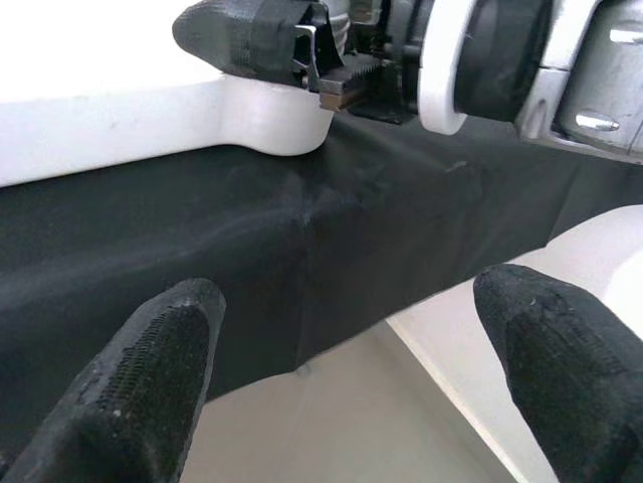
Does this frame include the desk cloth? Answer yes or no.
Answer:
yes
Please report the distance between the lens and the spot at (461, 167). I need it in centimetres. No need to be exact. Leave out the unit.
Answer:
27
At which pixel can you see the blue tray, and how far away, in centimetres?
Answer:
not in view
